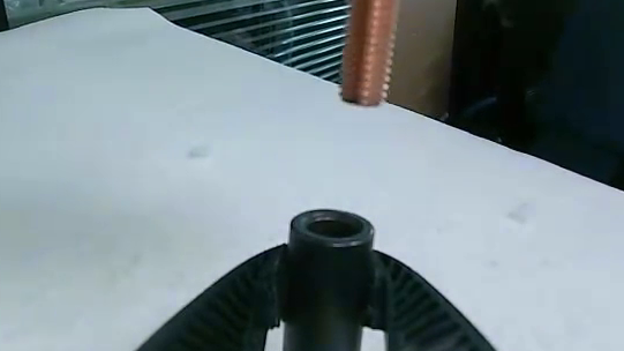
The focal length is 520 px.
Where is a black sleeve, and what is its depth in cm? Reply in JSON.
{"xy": [325, 295], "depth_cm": 11.6}
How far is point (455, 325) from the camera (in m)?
0.101
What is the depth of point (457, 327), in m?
0.101
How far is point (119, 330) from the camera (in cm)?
26.0
